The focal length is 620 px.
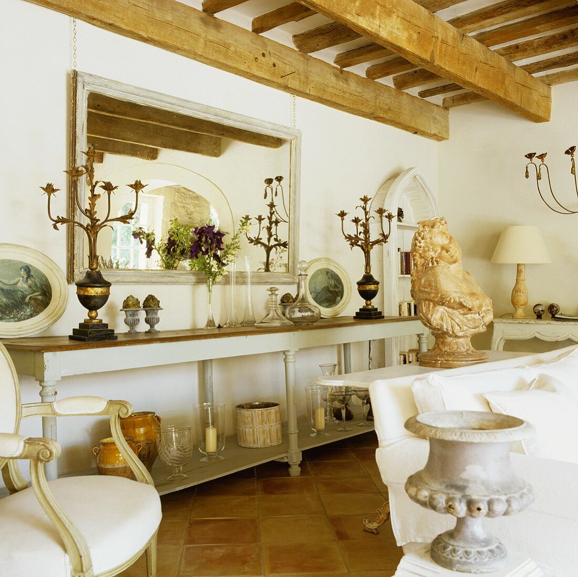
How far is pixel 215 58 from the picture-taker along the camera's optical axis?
12.3 feet

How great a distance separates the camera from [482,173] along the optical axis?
18.6 feet

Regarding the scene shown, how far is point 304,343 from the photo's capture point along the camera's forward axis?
3.73m

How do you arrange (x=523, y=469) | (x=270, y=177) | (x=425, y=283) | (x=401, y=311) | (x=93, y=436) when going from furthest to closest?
(x=401, y=311)
(x=270, y=177)
(x=93, y=436)
(x=425, y=283)
(x=523, y=469)

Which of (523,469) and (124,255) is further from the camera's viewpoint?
(124,255)

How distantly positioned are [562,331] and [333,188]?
2.09 meters

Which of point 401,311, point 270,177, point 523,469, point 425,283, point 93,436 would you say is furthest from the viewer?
point 401,311

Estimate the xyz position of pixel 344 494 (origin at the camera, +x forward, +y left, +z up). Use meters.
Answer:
(3.36, -0.31, -1.12)

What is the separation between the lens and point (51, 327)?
313 cm

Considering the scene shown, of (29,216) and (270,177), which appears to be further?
(270,177)

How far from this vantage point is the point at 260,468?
3.86 meters

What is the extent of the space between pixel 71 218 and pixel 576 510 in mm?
2644

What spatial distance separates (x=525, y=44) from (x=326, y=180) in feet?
5.71

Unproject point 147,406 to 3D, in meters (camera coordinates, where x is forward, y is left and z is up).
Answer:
(3.61, 0.83, -0.69)

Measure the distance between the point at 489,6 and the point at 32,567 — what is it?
393 centimetres

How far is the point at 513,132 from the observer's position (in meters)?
5.50

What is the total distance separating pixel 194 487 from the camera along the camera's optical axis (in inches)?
139

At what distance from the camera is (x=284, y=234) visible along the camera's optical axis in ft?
14.2

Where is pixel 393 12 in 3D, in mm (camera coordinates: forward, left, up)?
(3592, -608, 1608)

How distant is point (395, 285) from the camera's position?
523cm

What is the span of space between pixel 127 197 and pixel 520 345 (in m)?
3.67

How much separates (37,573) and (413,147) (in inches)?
193

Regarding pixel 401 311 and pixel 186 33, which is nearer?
pixel 186 33
